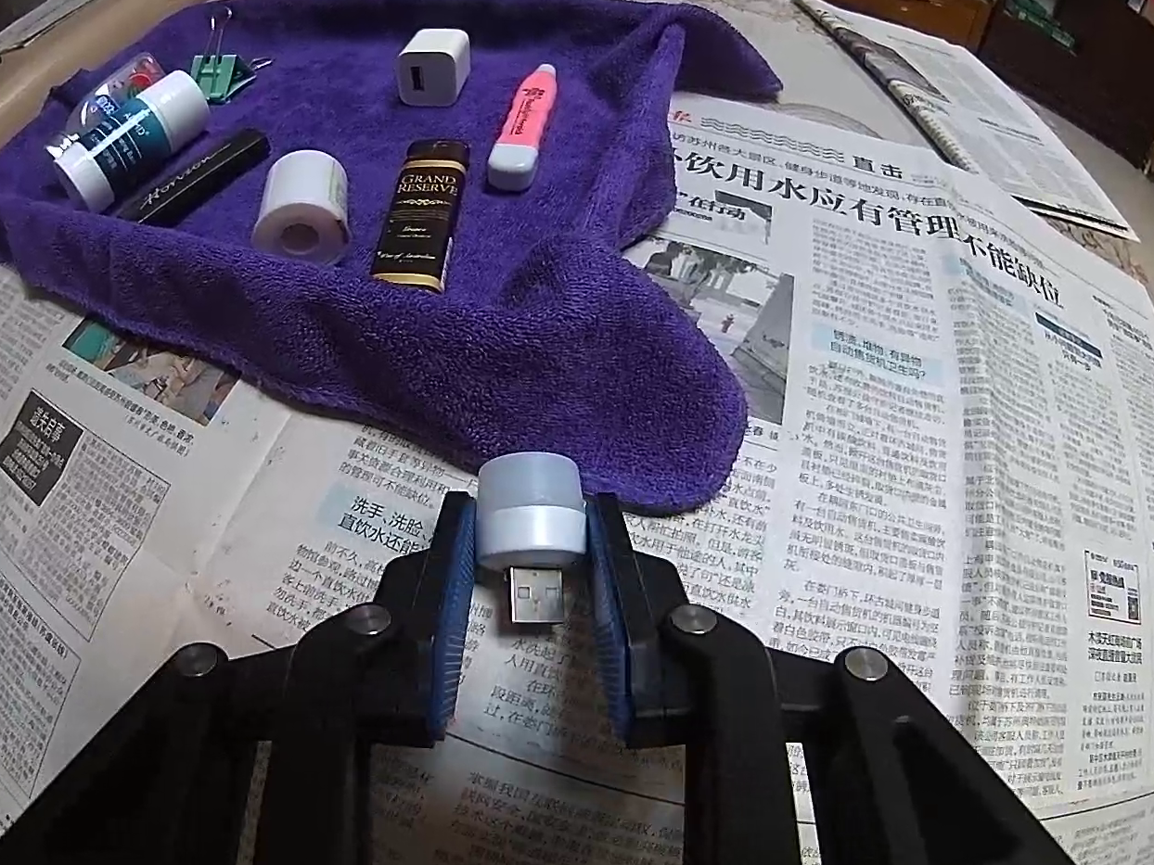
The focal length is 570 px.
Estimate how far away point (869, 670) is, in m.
0.063
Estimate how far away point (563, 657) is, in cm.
11.0
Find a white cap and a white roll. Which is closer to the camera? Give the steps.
White cap: at (531, 502), depth ≈ 11.1 cm
White roll: at (304, 200), depth ≈ 14.8 cm
Depths: 11.1 < 14.8
Closer: white cap
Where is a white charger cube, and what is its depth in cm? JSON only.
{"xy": [433, 66], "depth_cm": 21.1}
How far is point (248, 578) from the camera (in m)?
0.118
